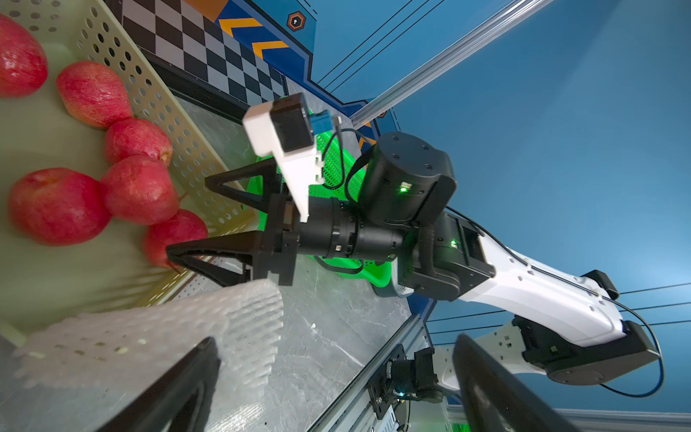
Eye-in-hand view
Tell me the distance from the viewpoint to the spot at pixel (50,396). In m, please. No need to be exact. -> 0.19
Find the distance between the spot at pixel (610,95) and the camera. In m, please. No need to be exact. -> 0.60
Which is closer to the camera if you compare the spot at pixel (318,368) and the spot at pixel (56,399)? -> spot at pixel (56,399)
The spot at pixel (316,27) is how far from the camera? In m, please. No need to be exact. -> 0.59
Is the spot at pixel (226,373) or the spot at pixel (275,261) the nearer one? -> spot at pixel (226,373)
